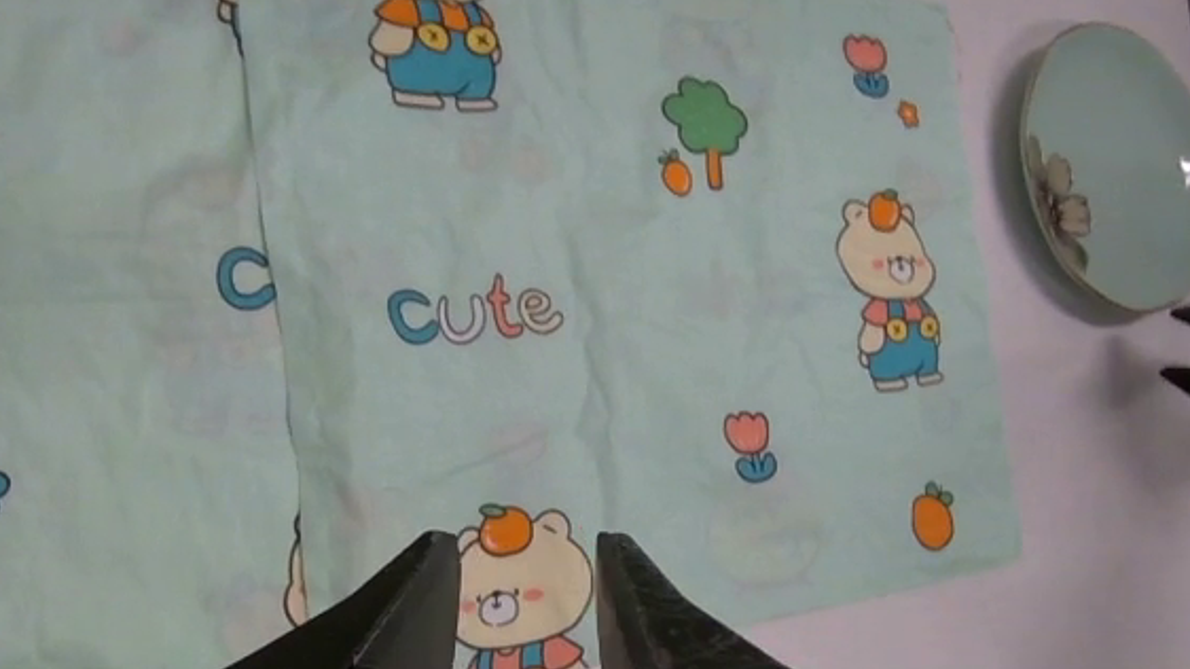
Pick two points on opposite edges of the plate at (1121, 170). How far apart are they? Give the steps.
True size ≈ 20.1 cm
Opposite edges: (1087, 24), (1149, 311)
Size in the image = √((1149 − 1087)² + (311 − 24)²) = 294 px
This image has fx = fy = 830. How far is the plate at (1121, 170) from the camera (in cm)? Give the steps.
Distance from the camera = focal length × true size ÷ size in the image = 830 × 20.1 ÷ 294 = 56.7 cm
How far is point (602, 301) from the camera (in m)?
0.412
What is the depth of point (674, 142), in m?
0.436
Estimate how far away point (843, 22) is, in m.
0.489
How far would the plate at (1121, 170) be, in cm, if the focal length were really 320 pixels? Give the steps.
Distance from the camera = focal length × true size ÷ size in the image = 320 × 20.1 ÷ 294 = 21.9 cm
